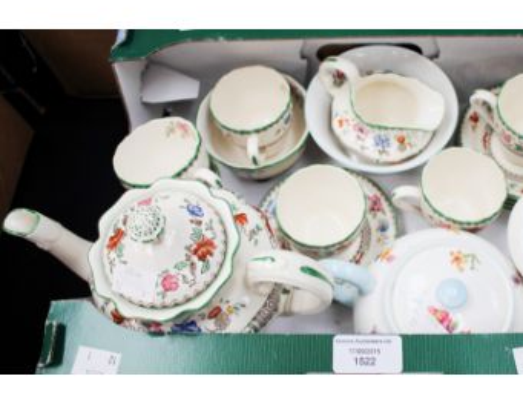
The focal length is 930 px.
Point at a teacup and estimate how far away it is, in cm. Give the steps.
Location: (457, 191)
Edges: (391, 198), (505, 184)
Size in the image = √((505 − 391)² + (198 − 184)²) = 115 px
Physical size ≈ 9.7 cm
Distance from the camera = focal length × physical size ÷ size in the image = 930 × 9.7 ÷ 115 = 78.4 cm
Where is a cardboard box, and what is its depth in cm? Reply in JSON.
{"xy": [467, 72], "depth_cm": 83.1}
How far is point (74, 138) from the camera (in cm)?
105.1
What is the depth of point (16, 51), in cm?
95.5
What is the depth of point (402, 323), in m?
0.676
